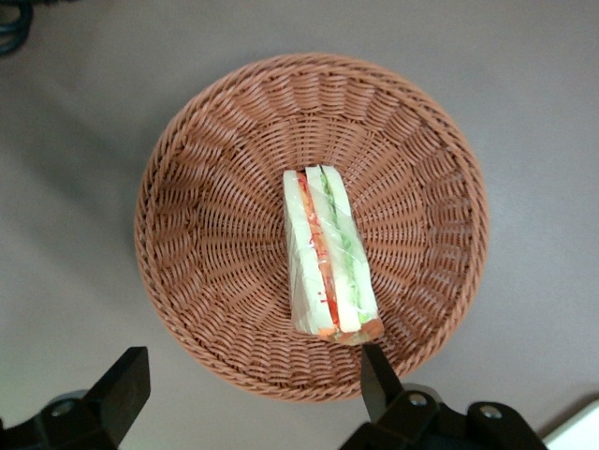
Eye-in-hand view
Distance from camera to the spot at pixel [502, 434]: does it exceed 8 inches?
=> no
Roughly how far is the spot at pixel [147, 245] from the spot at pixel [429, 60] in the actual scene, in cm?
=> 29.3 centimeters
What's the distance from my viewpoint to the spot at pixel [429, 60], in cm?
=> 32.2 centimeters
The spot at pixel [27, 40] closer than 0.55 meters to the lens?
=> yes
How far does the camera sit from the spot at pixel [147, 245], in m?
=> 0.302 meters
